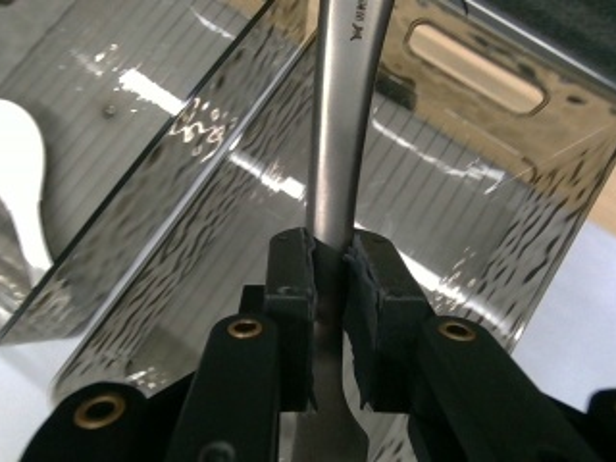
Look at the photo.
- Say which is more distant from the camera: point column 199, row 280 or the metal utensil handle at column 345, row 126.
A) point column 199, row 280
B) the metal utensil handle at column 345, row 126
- A
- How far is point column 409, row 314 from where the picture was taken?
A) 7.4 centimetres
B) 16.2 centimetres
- A
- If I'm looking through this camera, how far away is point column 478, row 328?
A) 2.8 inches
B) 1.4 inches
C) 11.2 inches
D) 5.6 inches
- A
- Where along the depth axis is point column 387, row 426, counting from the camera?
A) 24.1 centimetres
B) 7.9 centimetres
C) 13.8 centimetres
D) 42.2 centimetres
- A
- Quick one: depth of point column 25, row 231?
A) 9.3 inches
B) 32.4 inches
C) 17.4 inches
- A
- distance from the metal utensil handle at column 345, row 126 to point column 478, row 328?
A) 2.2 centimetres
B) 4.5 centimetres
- B
